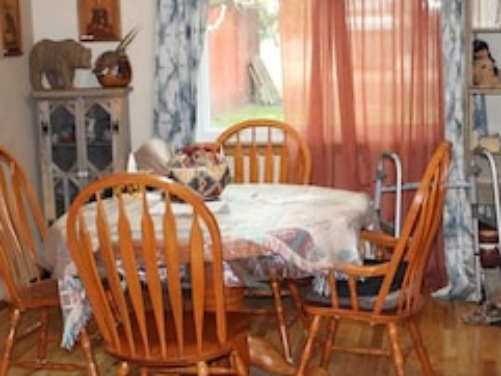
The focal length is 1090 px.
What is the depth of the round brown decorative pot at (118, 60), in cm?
602.7
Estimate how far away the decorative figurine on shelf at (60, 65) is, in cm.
601.6
